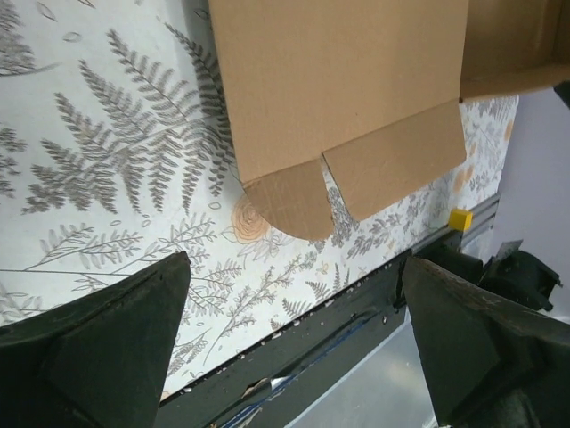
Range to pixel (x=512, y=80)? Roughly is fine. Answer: 38 cm
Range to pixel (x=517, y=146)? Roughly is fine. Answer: 72 cm
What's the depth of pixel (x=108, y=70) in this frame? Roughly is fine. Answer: 18 cm
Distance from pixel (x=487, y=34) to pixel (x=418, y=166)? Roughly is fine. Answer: 18 cm
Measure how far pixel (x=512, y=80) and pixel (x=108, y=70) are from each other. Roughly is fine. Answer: 38 cm
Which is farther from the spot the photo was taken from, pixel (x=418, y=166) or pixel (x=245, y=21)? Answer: Pixel (x=418, y=166)
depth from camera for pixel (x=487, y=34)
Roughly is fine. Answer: 37 cm
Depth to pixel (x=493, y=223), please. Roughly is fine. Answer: 78 cm
